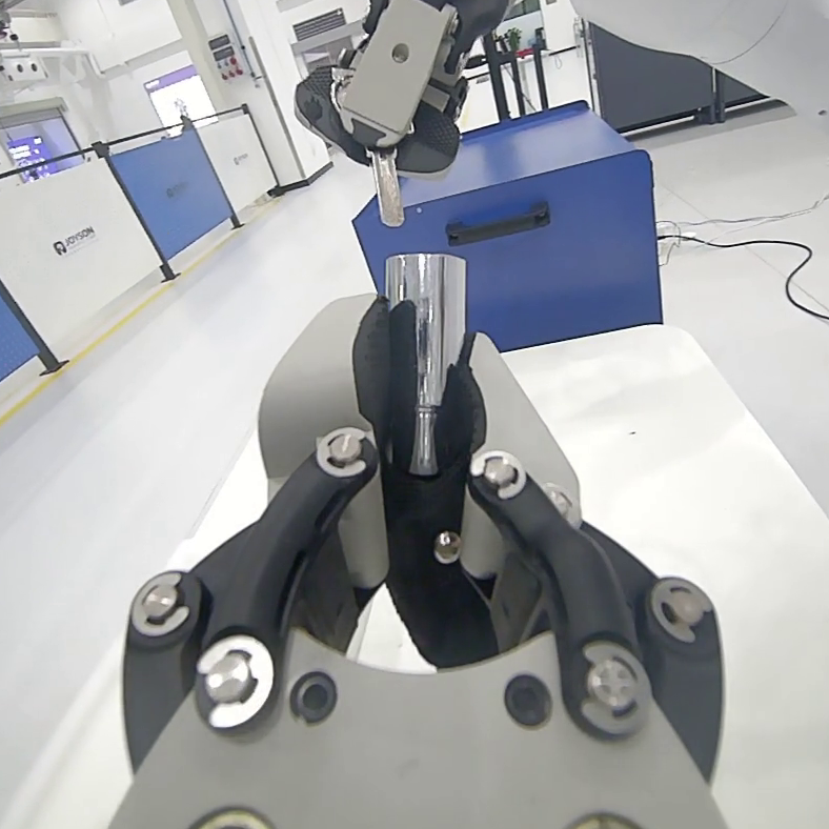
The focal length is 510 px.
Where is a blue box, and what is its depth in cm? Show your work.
Pixel: (544, 202)
Opposite edges: (366, 259), (652, 206)
Apparent span = √((652 − 366)² + (259 − 206)²) = 291 px
Real span ≈ 40.1 cm
Depth = focal length × real span / apparent span = 510 × 40.1 / 291 = 70.3 cm
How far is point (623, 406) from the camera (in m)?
0.550
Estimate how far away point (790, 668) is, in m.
0.295
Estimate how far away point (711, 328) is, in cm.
165.9
